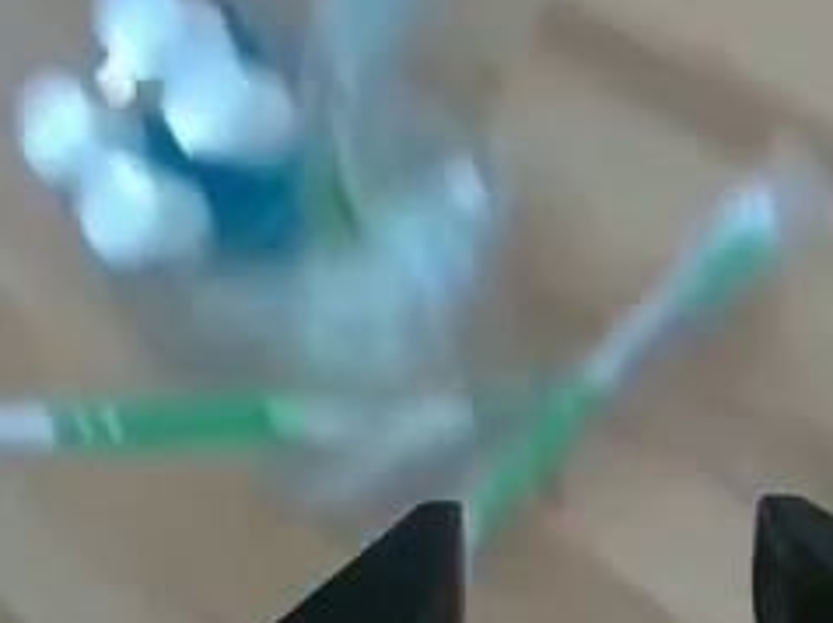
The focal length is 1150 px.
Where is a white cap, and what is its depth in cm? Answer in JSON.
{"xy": [145, 211], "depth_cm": 25.7}
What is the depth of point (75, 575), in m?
0.382
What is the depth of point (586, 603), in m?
0.313
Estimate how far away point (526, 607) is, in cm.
31.9
